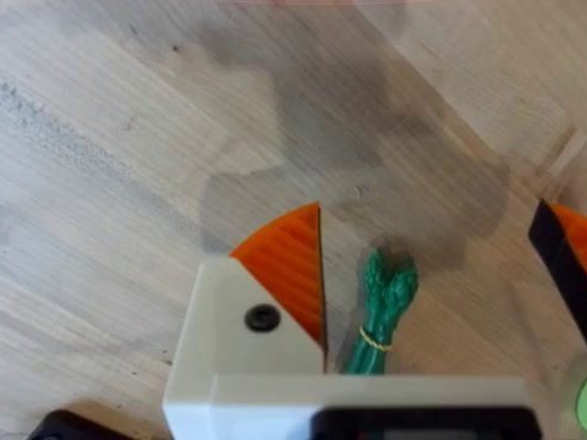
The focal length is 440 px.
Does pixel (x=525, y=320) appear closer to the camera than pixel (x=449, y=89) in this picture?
No.
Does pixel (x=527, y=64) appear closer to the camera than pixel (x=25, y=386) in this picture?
Yes.
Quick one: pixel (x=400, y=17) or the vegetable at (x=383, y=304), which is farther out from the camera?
The vegetable at (x=383, y=304).
